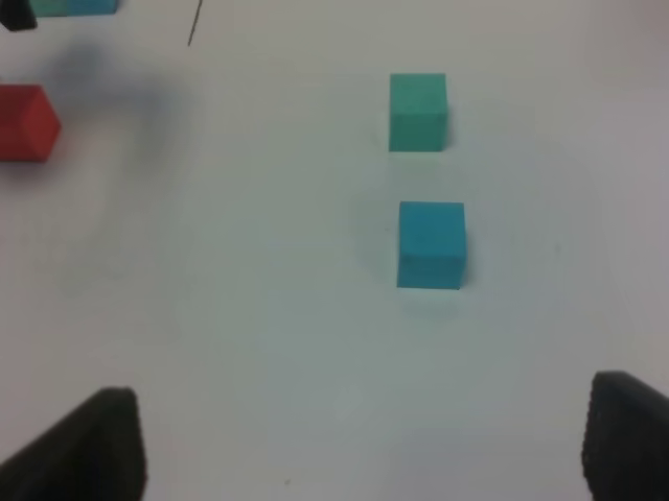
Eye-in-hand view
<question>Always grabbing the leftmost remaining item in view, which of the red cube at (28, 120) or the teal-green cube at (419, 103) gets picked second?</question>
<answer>The teal-green cube</answer>
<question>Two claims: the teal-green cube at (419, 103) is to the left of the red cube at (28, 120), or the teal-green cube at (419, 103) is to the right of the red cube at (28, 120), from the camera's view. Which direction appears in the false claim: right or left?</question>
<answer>Left</answer>
